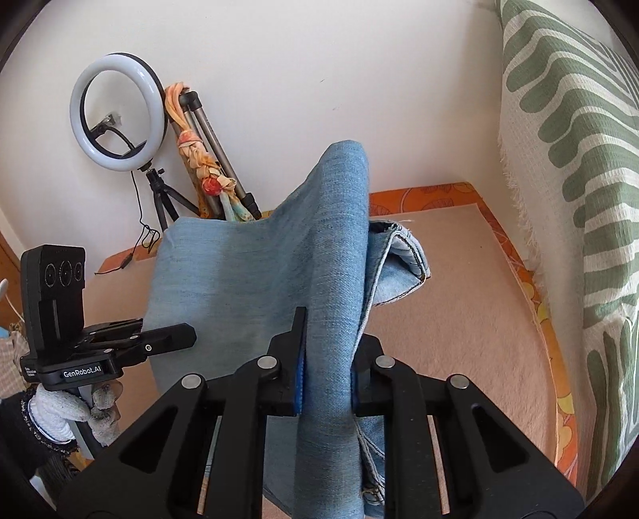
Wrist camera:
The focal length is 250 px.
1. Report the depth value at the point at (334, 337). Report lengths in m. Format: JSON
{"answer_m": 0.085}
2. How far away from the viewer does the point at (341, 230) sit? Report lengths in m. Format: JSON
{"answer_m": 0.106}
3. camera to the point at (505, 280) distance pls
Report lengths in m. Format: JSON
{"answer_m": 0.271}
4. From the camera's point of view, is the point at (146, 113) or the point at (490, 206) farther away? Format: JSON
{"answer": "point at (490, 206)"}
